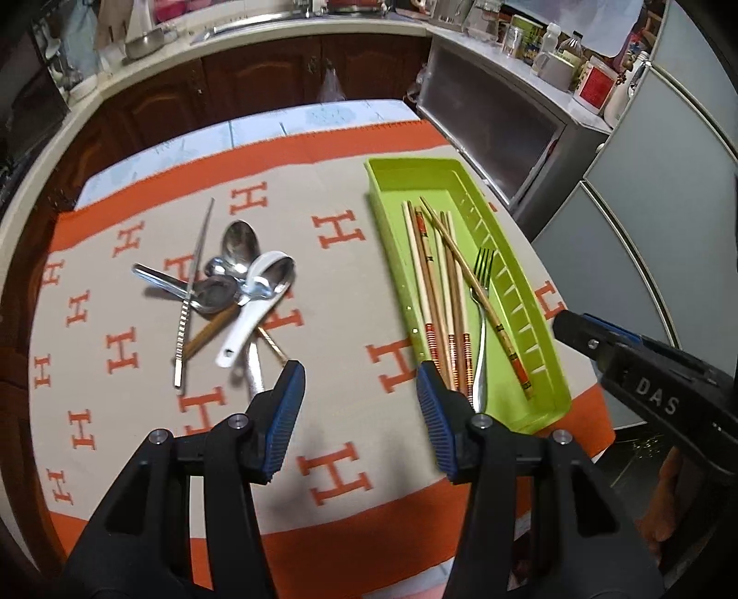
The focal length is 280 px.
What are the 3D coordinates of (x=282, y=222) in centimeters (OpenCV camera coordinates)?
(-8.8, -7.5, 30.2)

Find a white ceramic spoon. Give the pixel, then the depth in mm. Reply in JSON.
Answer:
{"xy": [258, 304], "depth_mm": 240}

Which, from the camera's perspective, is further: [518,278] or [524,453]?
[518,278]

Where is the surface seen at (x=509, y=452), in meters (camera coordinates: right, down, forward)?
(0.041, 0.045, 0.062)

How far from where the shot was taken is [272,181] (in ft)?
1.089

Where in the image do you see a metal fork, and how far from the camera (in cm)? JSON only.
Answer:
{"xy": [482, 338], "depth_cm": 24.3}

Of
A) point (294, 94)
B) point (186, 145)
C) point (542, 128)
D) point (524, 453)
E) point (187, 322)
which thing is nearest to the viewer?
point (524, 453)

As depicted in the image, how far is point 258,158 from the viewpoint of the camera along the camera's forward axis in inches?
13.88

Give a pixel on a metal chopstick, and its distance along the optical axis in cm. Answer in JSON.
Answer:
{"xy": [184, 322], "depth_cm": 23.3}

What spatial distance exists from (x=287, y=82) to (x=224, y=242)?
2.633 feet

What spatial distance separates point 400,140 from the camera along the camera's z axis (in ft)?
1.298

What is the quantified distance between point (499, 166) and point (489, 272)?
0.553 meters

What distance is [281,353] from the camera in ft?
0.757

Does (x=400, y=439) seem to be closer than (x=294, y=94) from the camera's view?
Yes

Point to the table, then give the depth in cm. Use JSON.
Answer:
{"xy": [286, 124], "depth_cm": 40.8}

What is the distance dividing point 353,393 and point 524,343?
0.536 feet

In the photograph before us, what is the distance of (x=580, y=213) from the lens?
0.479 m

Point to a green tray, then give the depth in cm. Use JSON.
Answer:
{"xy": [504, 285], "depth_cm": 25.9}

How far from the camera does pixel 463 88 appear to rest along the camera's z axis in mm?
676

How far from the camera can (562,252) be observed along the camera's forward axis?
0.554 meters

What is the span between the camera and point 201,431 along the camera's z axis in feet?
0.638

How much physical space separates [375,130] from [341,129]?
0.054 metres
